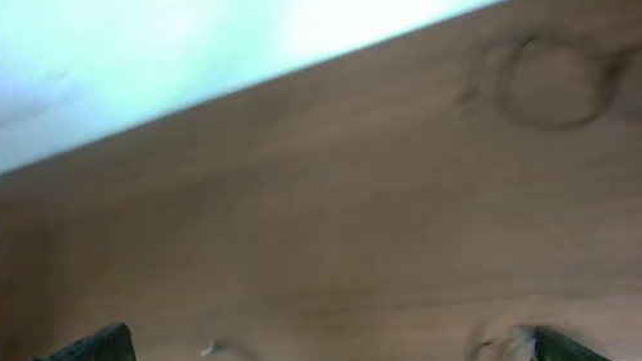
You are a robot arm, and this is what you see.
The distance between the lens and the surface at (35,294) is eight hundred three millimetres.
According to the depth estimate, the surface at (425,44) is six hundred twenty-five millimetres from the camera.
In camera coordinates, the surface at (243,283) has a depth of six hundred twenty-three millimetres.
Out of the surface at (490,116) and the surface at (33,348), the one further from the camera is the surface at (33,348).
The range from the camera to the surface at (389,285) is five hundred thirty-two millimetres.
